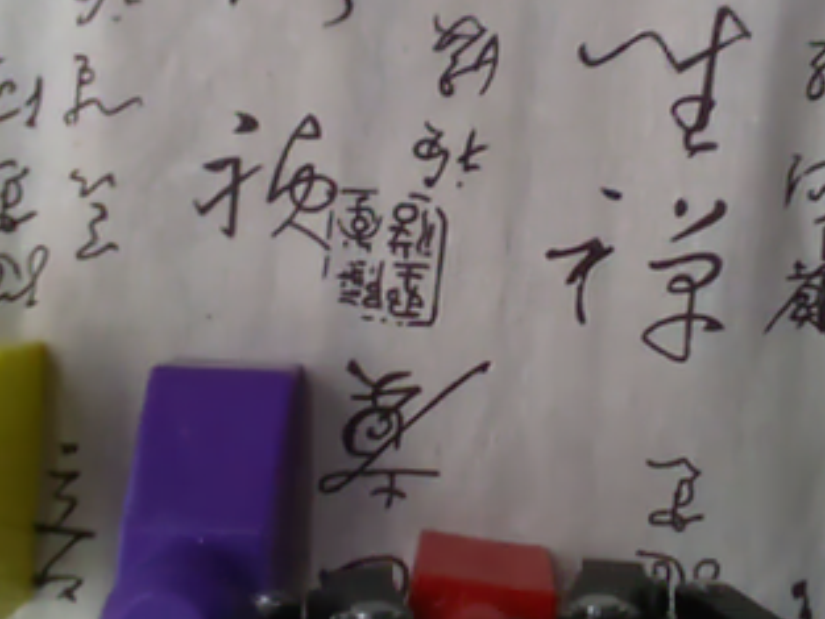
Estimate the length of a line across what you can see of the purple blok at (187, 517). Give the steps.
True span ≈ 3.7 cm
Edge pixels: (126, 505), (297, 540)
Span in pixels = sqrt((297 - 126)^2 + (540 - 505)^2) = 175 px
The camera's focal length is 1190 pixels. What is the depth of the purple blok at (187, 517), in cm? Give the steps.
Depth = focal length * true span / span in pixels = 1190 * 3.7 / 175 = 25.2 cm
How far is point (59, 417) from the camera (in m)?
0.279
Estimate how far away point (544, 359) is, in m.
0.281
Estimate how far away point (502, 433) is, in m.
0.281
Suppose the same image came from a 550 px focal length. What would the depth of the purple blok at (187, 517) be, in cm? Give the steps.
Depth = focal length * true span / span in pixels = 550 * 3.7 / 175 = 11.6 cm
